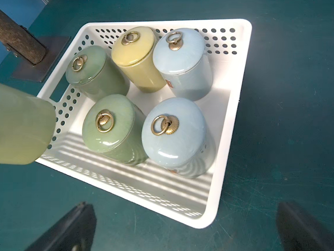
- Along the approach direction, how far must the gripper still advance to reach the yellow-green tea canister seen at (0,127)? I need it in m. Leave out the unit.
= 0.099
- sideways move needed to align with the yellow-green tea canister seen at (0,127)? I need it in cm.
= left 17.8
